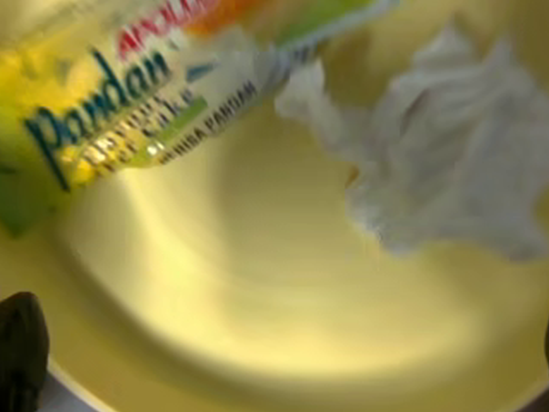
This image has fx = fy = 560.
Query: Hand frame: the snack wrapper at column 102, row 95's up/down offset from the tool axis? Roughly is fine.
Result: Up 2 centimetres.
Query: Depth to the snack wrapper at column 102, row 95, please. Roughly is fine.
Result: 14 centimetres.
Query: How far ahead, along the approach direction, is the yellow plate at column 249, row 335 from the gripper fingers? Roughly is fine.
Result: 4 centimetres.
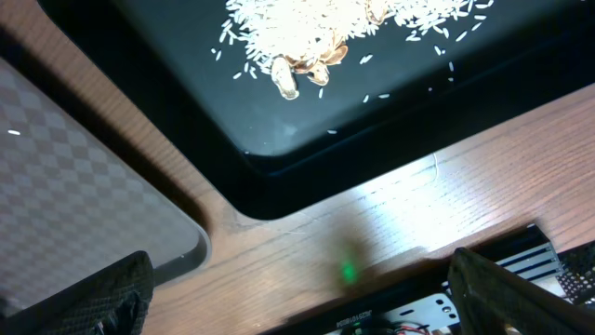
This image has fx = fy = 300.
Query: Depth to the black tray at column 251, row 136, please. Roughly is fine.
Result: 22 centimetres.
